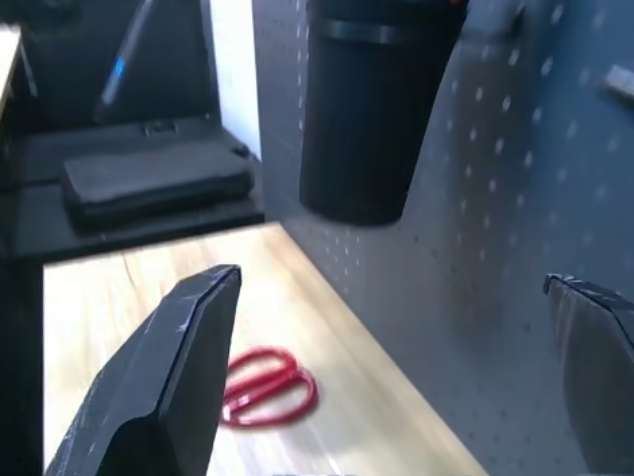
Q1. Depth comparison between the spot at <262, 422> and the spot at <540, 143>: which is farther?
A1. It's the spot at <262, 422>.

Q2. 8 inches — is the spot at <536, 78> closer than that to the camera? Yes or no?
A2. no

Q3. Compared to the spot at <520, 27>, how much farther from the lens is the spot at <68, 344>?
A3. 9.2 inches.

